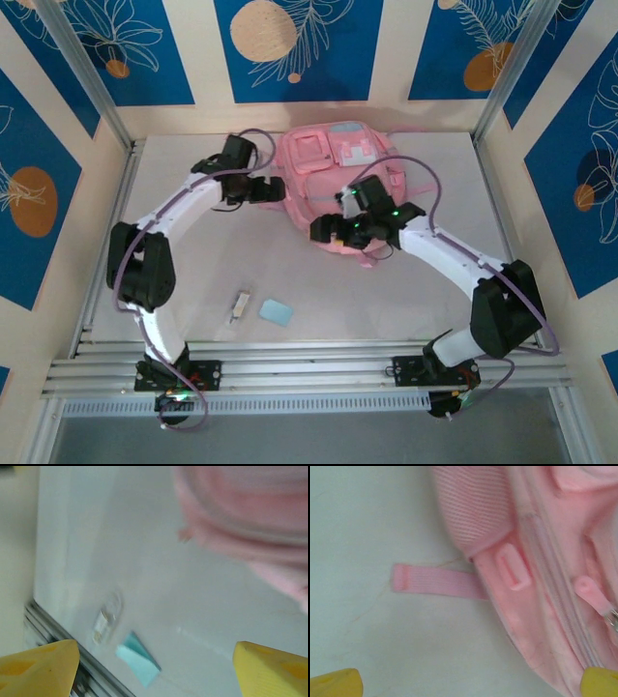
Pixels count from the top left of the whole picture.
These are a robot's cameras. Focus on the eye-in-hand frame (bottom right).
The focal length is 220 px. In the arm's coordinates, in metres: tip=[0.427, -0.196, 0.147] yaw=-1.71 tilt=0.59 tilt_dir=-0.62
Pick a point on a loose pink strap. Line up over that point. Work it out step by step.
Loose pink strap: pixel (435, 582)
Going straight down, the gripper lands at: (433, 642)
Error right in the image ~ 0.002 m
Error up in the image ~ 0.059 m
Image right, in the arm's axes = (cos(yaw), sin(yaw)) = (cos(-1.71), sin(-1.71)) = (-0.139, -0.990)
Image up, in the arm's axes = (-sin(yaw), cos(yaw)) = (0.990, -0.139)
Move = error right * image right + error up * image up = 0.002 * (-0.139, -0.990) + 0.059 * (0.990, -0.139) = (0.058, -0.010) m
New position = tip + move = (0.427, -0.196) + (0.058, -0.010) = (0.485, -0.206) m
Distance to move = sqrt(0.058**2 + (-0.010)**2) = 0.059 m
Lined up already (within 0.02 m)? 0.059 >= 0.02, so no
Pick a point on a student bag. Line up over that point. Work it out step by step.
Student bag: pixel (556, 577)
Going straight down, the gripper lands at: (433, 642)
Error right in the image ~ 0.075 m
Error up in the image ~ 0.054 m
Image right, in the arm's axes = (cos(yaw), sin(yaw)) = (cos(-1.71), sin(-1.71)) = (-0.139, -0.990)
Image up, in the arm's axes = (-sin(yaw), cos(yaw)) = (0.990, -0.139)
Move = error right * image right + error up * image up = 0.075 * (-0.139, -0.990) + 0.054 * (0.990, -0.139) = (0.043, -0.082) m
New position = tip + move = (0.427, -0.196) + (0.043, -0.082) = (0.470, -0.278) m
Distance to move = sqrt(0.043**2 + (-0.082)**2) = 0.093 m
Lined up already (within 0.02 m)? 0.093 >= 0.02, so no
